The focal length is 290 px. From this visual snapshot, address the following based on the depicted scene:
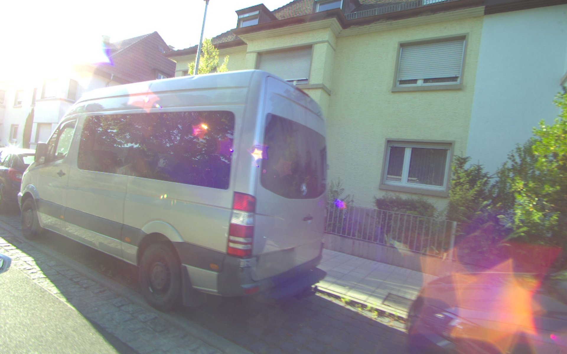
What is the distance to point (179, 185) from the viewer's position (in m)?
3.05

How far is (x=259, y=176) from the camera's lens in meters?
2.71

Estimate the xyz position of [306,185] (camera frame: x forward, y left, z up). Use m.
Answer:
(3.56, -0.27, -0.01)

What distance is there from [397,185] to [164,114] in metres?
7.78

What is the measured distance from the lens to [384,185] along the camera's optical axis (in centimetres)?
944

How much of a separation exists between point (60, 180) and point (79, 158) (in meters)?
0.52

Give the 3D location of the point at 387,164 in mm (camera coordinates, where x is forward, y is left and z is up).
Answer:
(9496, -3348, 634)

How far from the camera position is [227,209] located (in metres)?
2.73

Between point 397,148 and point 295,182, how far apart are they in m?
7.44

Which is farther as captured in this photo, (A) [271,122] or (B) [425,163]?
(B) [425,163]

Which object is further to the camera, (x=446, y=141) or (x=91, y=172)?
(x=446, y=141)

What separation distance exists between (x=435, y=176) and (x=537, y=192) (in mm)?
3879

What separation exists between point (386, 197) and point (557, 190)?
3.46 meters

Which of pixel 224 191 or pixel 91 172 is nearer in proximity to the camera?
pixel 224 191

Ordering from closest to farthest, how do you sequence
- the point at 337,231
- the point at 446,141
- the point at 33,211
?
the point at 33,211 → the point at 337,231 → the point at 446,141

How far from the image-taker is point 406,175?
9188mm

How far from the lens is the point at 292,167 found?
314cm

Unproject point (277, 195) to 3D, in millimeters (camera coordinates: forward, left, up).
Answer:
(2908, 70, -102)

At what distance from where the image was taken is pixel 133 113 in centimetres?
371

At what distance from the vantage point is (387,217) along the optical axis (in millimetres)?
7031

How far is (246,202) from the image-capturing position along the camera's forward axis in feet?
8.40

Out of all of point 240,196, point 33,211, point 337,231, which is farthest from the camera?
point 337,231

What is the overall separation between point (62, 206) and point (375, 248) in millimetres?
5830
